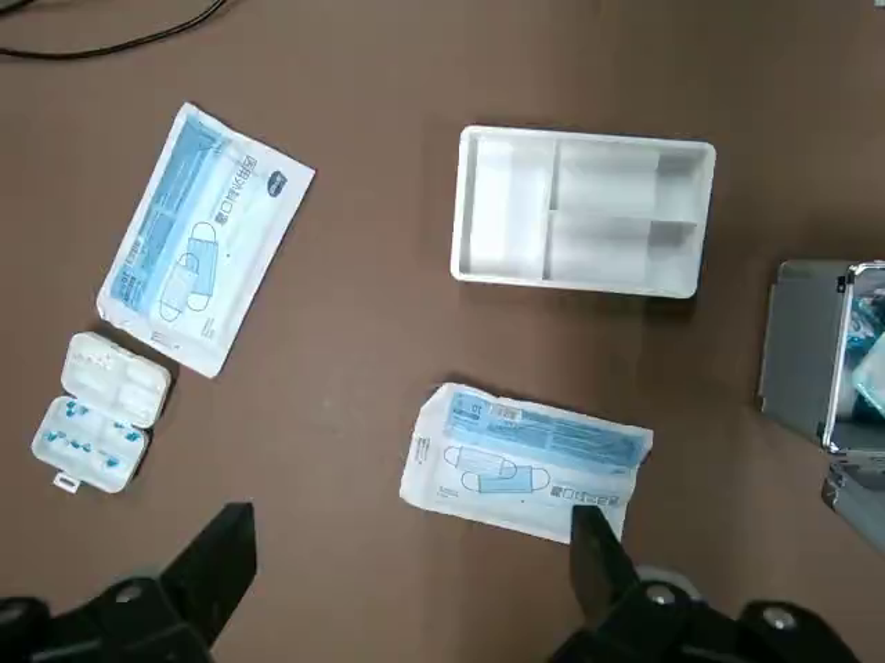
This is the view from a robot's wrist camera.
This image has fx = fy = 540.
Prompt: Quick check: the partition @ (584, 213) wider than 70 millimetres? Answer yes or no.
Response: yes

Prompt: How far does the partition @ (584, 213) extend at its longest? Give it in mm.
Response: approx. 239 millimetres

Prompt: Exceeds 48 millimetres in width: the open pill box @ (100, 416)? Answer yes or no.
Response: yes

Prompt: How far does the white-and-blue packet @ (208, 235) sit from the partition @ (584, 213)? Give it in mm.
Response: approx. 384 millimetres

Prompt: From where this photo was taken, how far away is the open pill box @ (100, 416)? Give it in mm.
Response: approx. 587 millimetres

